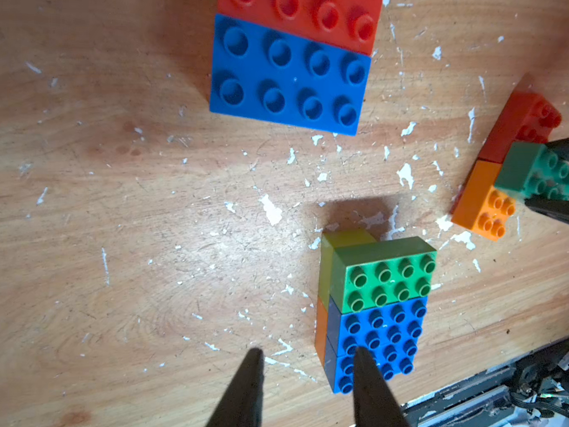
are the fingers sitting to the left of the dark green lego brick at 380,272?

yes

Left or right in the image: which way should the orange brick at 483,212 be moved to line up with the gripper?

left

